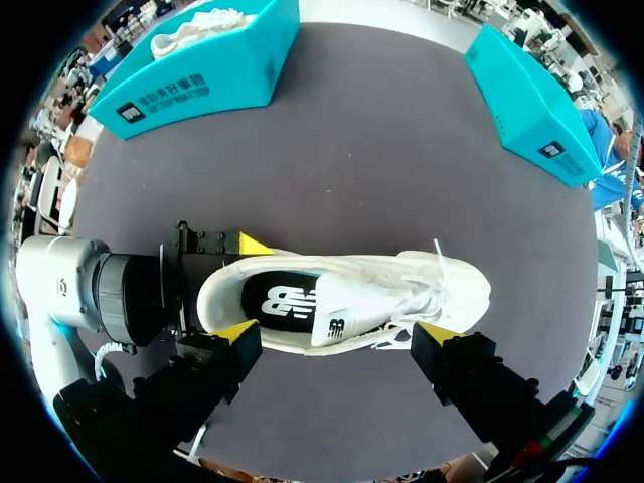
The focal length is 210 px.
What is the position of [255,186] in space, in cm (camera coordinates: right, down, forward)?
(-10.1, -7.5, 23.9)

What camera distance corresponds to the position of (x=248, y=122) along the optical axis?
246 millimetres

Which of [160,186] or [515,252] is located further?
[515,252]

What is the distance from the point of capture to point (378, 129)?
10.09 inches

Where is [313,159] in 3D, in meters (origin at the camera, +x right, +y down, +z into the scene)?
(-0.029, -0.109, 0.247)

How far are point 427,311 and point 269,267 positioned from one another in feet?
0.44

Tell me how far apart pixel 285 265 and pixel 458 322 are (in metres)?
0.18

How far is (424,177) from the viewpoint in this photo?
254 mm

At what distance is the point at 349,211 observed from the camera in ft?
0.80

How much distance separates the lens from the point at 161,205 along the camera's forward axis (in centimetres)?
22.8

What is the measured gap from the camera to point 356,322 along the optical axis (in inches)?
5.74

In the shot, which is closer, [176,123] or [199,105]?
[199,105]

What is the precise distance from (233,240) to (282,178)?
0.10 meters

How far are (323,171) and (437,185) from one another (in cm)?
15.2

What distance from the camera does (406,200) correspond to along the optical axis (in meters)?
0.25

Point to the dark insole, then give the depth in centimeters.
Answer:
(287, 303), 19.3 centimeters

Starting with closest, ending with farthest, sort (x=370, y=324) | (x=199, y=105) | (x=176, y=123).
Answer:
(x=370, y=324) → (x=199, y=105) → (x=176, y=123)

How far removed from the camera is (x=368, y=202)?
0.808 ft
